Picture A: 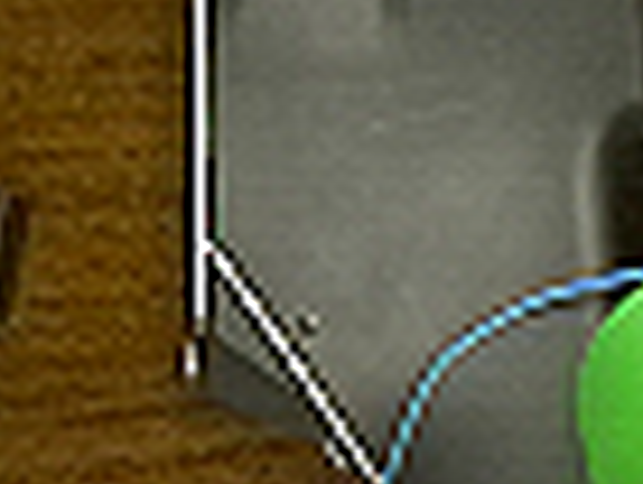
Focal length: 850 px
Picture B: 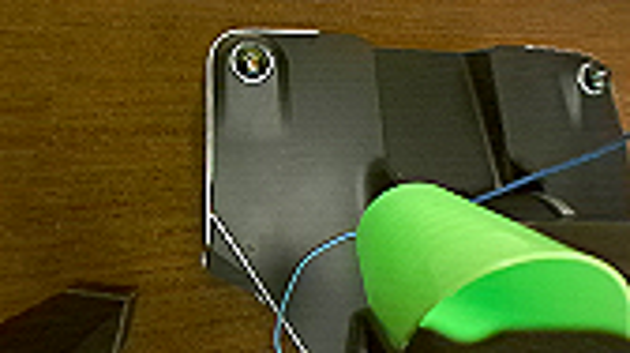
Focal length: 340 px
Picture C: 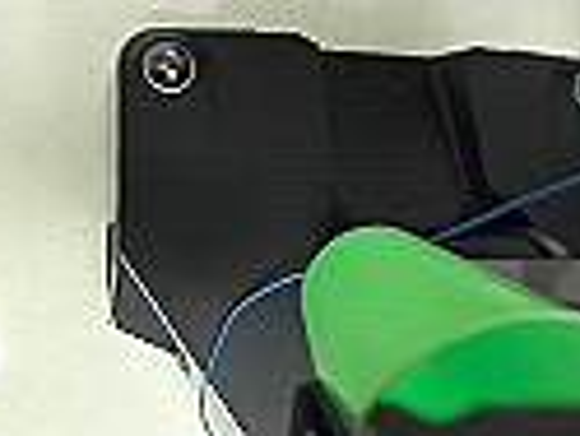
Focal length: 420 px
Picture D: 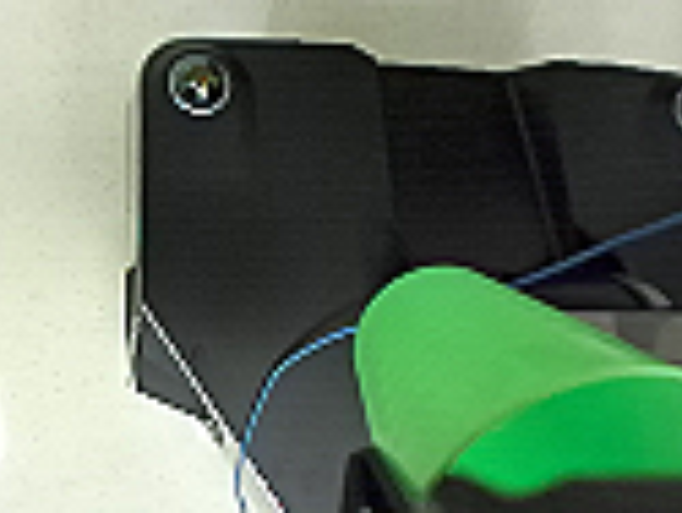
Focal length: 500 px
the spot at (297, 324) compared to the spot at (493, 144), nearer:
The spot at (297, 324).
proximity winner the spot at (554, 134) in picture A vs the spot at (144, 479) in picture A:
The spot at (554, 134) in picture A.
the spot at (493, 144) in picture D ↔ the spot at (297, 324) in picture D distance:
30.2 cm.
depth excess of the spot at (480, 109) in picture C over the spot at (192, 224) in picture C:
13.0 cm.
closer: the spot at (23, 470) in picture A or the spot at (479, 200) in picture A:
The spot at (479, 200) in picture A.
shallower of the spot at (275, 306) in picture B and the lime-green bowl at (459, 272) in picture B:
The lime-green bowl at (459, 272) in picture B.
